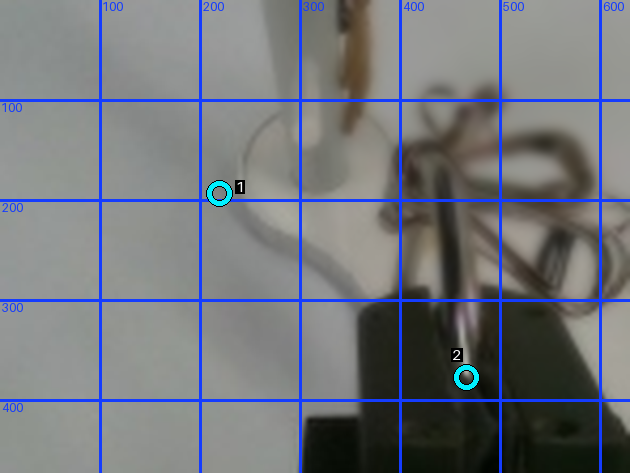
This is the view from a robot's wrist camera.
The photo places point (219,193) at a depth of 34.5 cm.
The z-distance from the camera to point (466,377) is 9.6 cm.
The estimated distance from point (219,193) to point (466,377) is 25.6 cm.
